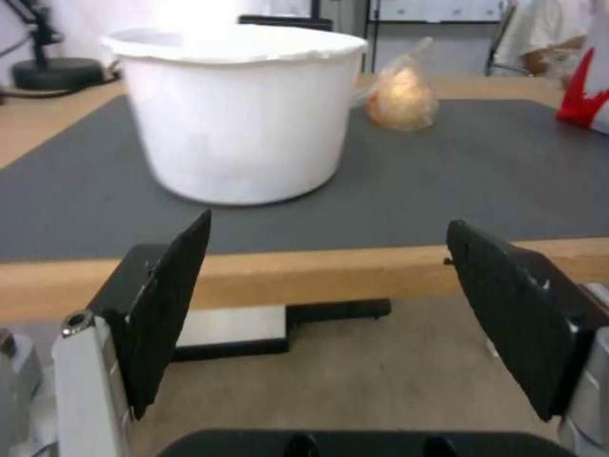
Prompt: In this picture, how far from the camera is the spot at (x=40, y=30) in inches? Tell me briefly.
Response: Its depth is about 21.7 inches.

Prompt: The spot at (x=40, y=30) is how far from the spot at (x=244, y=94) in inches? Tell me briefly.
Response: About 23.4 inches apart.

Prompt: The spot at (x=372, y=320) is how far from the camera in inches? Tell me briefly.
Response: The spot at (x=372, y=320) sits about 51.5 inches away.

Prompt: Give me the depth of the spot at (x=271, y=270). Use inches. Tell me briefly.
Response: It's 7.9 inches away.

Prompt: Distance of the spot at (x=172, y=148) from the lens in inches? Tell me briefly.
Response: It's 9.2 inches away.

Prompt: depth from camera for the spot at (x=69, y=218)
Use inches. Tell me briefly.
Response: Around 9.0 inches.

